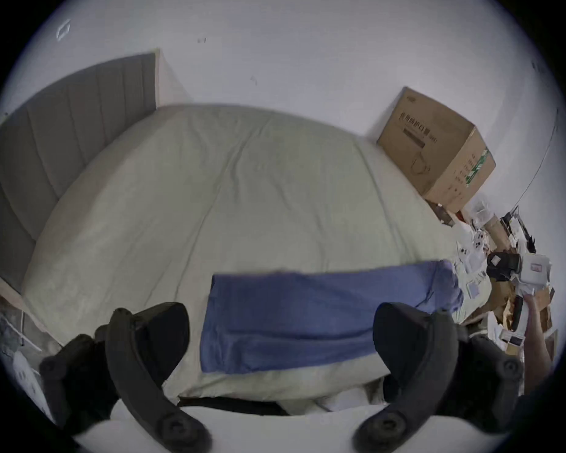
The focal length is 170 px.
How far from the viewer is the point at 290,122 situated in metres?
0.786

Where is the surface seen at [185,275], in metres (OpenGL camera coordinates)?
(-0.157, -0.080, -0.244)

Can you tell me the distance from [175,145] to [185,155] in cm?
8.1

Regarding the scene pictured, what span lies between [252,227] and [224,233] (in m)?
0.057

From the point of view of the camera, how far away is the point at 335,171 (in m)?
0.563

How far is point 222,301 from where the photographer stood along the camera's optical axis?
0.236 m

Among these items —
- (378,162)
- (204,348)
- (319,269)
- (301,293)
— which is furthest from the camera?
(378,162)

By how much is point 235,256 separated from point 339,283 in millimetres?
197

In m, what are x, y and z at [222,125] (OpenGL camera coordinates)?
(-0.246, 0.411, -0.604)

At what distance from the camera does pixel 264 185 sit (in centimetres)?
42.1

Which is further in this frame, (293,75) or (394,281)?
(293,75)

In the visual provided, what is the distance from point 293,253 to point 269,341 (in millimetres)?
163

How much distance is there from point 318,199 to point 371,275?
8.98 inches

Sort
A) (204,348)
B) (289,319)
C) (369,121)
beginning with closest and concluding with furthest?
(204,348)
(289,319)
(369,121)

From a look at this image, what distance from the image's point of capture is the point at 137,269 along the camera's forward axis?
22.1cm

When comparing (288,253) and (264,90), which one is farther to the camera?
(264,90)

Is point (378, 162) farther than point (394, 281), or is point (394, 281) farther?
point (378, 162)

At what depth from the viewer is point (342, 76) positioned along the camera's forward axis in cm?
72.3

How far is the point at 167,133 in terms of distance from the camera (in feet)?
1.636

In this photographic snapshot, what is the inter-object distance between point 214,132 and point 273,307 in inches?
24.13

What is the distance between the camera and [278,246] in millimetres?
325

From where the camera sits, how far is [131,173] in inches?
13.55

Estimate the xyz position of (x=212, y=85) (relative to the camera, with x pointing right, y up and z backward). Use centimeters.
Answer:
(-39.6, 80.0, -71.4)
